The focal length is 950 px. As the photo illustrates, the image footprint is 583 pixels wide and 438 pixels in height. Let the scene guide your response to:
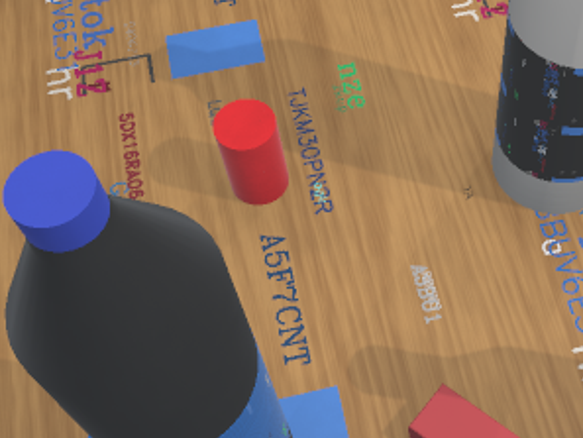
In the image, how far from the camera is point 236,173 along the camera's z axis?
2.150 ft

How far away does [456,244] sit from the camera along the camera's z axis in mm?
649

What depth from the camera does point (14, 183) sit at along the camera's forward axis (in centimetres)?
32.8

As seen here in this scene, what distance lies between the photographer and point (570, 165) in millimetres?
601

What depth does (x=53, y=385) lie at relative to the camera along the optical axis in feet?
1.223

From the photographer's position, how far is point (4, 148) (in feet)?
2.414
